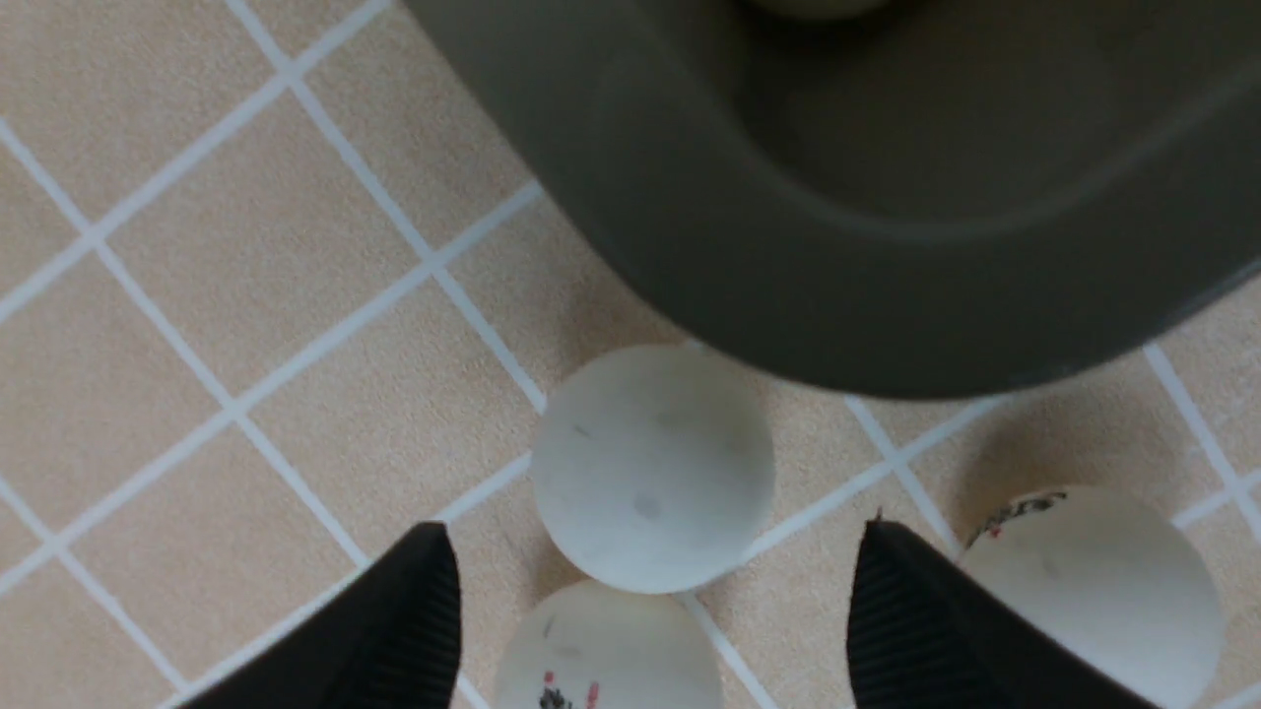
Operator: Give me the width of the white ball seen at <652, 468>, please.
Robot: around 1.5 inches
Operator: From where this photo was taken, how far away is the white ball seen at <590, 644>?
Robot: around 5.5 inches
